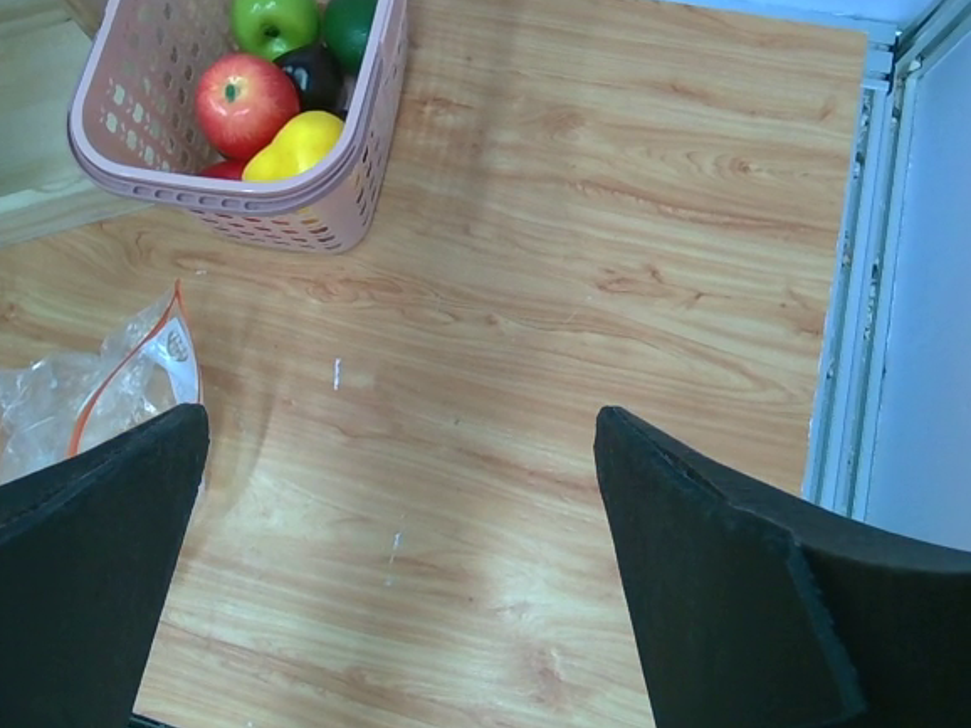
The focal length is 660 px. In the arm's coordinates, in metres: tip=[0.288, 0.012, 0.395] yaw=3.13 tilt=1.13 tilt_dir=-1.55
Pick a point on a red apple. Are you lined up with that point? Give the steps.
Red apple: pixel (244, 100)
Where the gripper would land, going straight down: (459, 490)
Offset right in the image ≈ -0.152 m
Offset up in the image ≈ 0.278 m
Image right, in the arm's axes = (cos(yaw), sin(yaw)) = (cos(3.13), sin(3.13)) = (-1.000, 0.012)
Image up, in the arm's axes = (-sin(yaw), cos(yaw)) = (-0.012, -1.000)
Move = offset right * image right + offset up * image up = -0.152 * (-1.000, 0.012) + 0.278 * (-0.012, -1.000) = (0.149, -0.280) m
Goal = tip + move = (0.288, 0.012) + (0.149, -0.280) = (0.437, -0.268) m
Distance to move = sqrt(0.149^2 + (-0.280)^2) = 0.317 m
Lined up (within 0.02 m)? 0.317 >= 0.02, so no
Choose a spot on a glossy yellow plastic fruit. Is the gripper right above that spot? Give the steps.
Glossy yellow plastic fruit: pixel (308, 135)
Where the gripper would land, going straight down: (459, 490)
Offset right in the image ≈ -0.100 m
Offset up in the image ≈ 0.240 m
Image right, in the arm's axes = (cos(yaw), sin(yaw)) = (cos(3.13), sin(3.13)) = (-1.000, 0.012)
Image up, in the arm's axes = (-sin(yaw), cos(yaw)) = (-0.012, -1.000)
Move = offset right * image right + offset up * image up = -0.100 * (-1.000, 0.012) + 0.240 * (-0.012, -1.000) = (0.097, -0.241) m
Goal = tip + move = (0.288, 0.012) + (0.097, -0.241) = (0.385, -0.229) m
Distance to move = sqrt(0.097^2 + (-0.241)^2) = 0.260 m
Lined up (within 0.02 m)? 0.260 >= 0.02, so no
